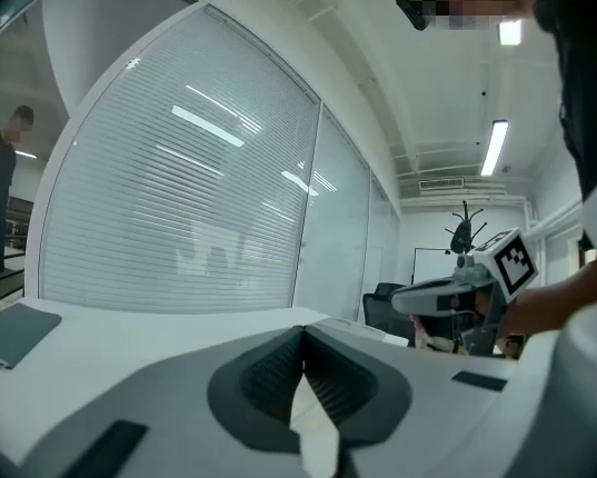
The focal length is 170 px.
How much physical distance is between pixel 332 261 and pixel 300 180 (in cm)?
64.1

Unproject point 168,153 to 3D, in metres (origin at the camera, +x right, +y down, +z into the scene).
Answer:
(-0.460, -0.304, 0.471)

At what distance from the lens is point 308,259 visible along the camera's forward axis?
102.8 centimetres

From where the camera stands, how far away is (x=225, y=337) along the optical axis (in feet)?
1.366

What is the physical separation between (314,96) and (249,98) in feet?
2.200

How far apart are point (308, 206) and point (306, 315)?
62.8 centimetres

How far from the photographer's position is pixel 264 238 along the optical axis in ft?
2.587

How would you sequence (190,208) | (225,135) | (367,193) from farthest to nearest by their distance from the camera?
(367,193)
(225,135)
(190,208)

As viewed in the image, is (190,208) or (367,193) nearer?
(190,208)

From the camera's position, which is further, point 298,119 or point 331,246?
point 331,246

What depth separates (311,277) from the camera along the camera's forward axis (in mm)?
1057

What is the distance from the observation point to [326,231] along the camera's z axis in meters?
1.177

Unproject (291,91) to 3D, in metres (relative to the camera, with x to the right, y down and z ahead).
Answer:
(-0.045, -0.999, 0.926)

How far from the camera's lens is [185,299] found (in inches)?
20.38

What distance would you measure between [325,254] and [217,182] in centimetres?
82.5

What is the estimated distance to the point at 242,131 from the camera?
690mm

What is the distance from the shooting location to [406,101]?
1675mm

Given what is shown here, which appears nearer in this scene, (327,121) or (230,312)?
(230,312)

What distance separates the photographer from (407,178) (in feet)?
10.398

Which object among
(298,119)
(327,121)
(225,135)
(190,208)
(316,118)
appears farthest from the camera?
(327,121)

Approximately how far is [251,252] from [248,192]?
0.892ft

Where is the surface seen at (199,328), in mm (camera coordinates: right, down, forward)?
(-302, 272, 430)

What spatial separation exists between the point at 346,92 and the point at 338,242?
170.2cm
